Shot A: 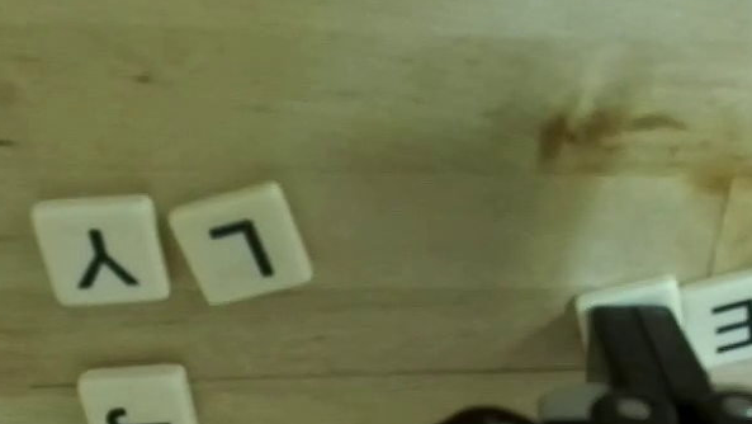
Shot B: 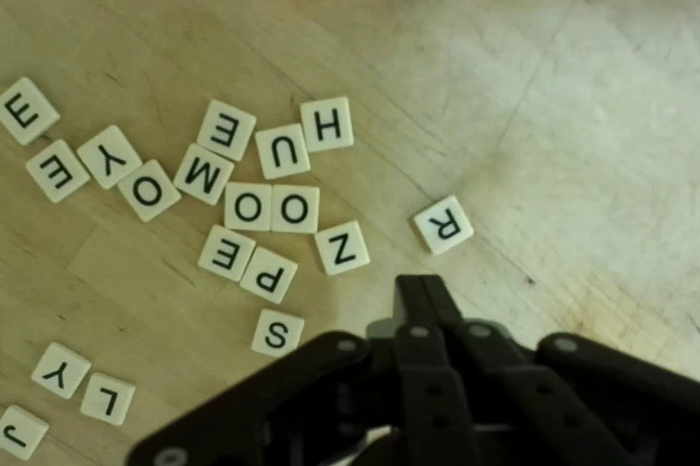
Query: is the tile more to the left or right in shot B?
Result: Left
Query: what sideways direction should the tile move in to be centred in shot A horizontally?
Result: Right
